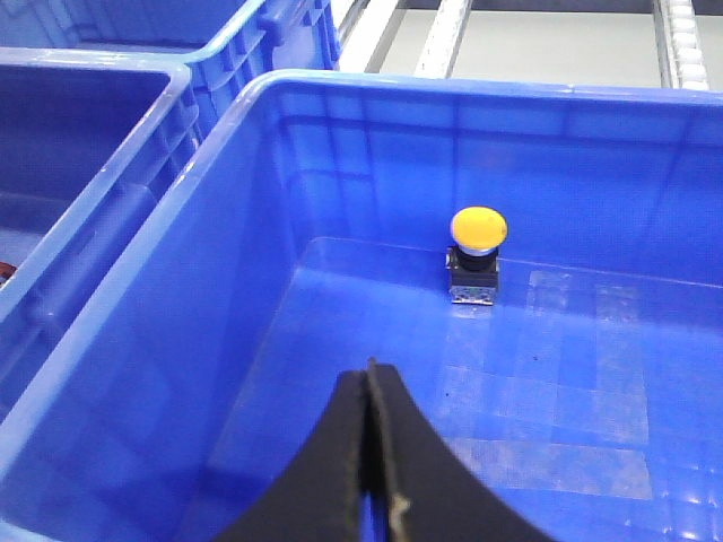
need distance the blue crate seen at [285, 265] to the yellow button seen at [478, 228] -> Close to 16 cm.
the yellow button, width -> Approximately 4 cm.
Which is further into the scene, the blue crate seen at [285, 265] or the yellow button? -> Looks like the blue crate.
